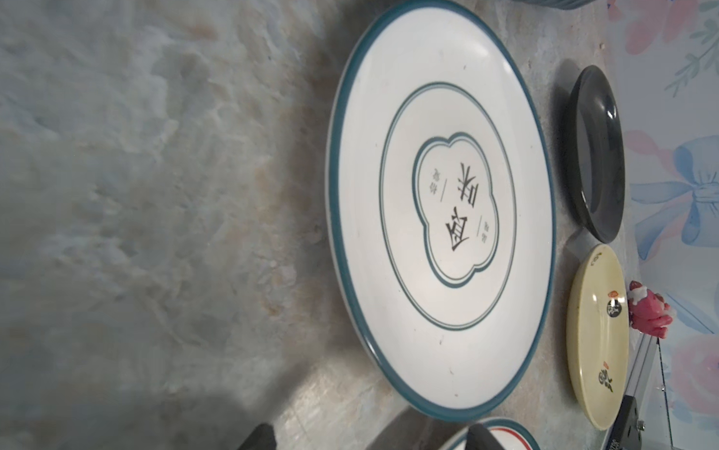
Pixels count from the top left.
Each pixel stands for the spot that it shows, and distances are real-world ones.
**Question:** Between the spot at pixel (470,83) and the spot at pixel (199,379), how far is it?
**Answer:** About 0.177m.

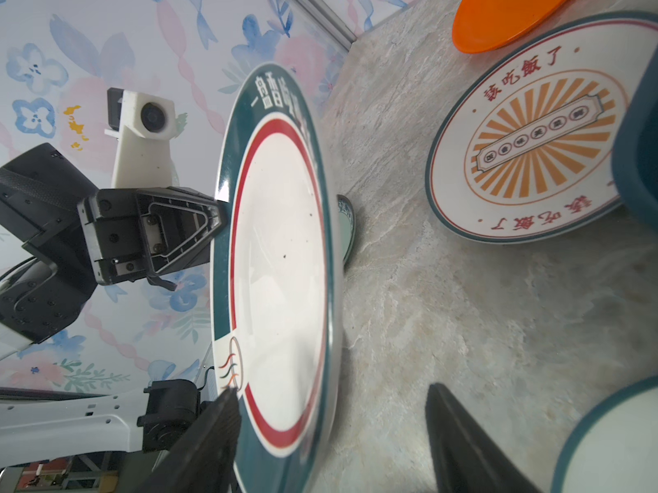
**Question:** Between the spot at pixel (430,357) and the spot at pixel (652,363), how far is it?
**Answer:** About 0.135m.

